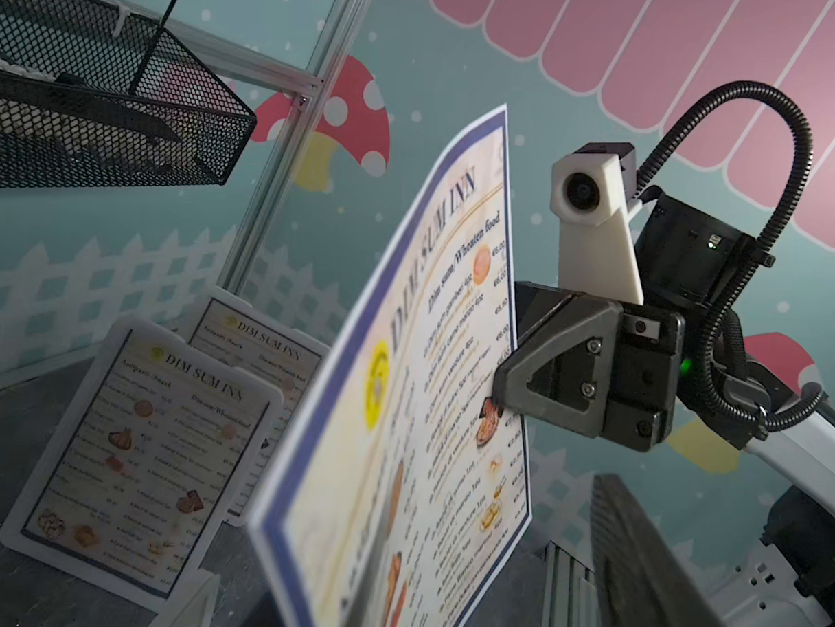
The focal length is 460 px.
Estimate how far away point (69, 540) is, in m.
0.42
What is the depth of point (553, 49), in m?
0.71
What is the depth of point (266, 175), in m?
0.83
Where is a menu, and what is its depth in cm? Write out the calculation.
Pixel: (141, 469)
Opposite edges: (60, 422), (225, 512)
Span in the image = √((225 − 60)² + (512 − 422)²) = 188 px
True span ≈ 16.8 cm
Distance = focal length × true span / span in the image = 460 × 16.8 / 188 = 41.1 cm
